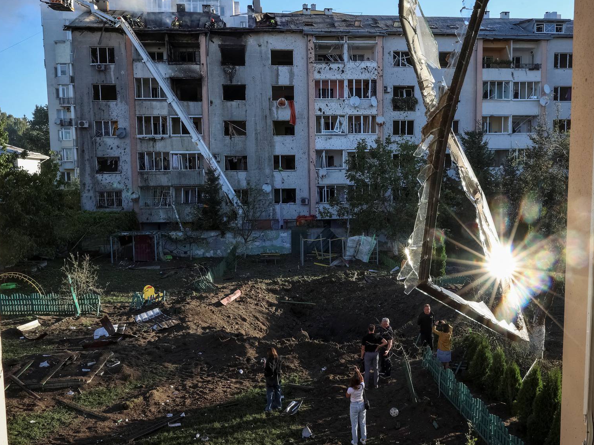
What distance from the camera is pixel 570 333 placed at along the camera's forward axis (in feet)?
5.97

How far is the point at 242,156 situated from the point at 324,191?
6.37 m

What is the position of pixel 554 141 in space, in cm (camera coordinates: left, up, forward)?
(-726, 230, 1312)

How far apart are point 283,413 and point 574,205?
9.08m

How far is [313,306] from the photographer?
18231mm

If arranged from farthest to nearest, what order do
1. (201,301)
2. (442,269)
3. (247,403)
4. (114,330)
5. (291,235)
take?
(291,235)
(442,269)
(201,301)
(114,330)
(247,403)

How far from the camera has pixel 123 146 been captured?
3286cm

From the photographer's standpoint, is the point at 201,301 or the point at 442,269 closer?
the point at 201,301

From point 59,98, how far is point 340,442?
4257 cm

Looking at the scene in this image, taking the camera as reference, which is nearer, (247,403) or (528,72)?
(247,403)

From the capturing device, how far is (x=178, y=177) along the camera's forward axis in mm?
33025

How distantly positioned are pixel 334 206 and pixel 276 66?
11.2 metres

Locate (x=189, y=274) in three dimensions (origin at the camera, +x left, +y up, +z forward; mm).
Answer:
(5546, -2670, 24096)

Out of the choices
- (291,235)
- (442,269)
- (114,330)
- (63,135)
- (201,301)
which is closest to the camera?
(114,330)

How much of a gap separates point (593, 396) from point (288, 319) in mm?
15711

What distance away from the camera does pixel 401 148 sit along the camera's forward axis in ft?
87.6

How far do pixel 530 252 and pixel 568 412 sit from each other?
909 cm

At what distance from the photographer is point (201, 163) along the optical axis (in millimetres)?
33154

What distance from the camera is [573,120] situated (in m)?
1.86

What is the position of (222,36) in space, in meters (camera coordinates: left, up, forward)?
(5.28, 13.16, 32.70)

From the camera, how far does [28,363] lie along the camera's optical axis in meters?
12.1

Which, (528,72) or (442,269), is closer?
(442,269)

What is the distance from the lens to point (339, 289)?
19655 millimetres
